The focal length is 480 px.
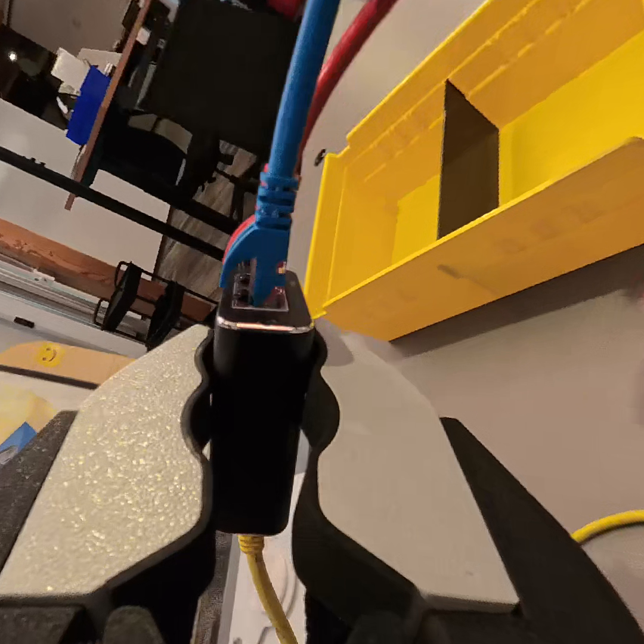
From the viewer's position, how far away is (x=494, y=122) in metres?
0.497

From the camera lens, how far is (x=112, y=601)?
0.186 feet

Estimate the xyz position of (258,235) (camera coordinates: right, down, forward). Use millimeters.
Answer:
(-15, -18, 105)

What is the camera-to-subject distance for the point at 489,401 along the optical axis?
386 millimetres

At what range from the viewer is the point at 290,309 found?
0.108 meters

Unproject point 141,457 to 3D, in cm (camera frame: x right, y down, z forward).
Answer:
(-3.2, 2.4, 7.8)

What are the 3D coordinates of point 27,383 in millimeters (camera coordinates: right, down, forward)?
(-270, 57, 400)

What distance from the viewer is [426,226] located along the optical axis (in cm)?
53.2

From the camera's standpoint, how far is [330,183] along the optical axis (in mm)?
544

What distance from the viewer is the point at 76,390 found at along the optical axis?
16.19 inches

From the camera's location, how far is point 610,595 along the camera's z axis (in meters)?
0.066

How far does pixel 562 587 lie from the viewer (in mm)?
66
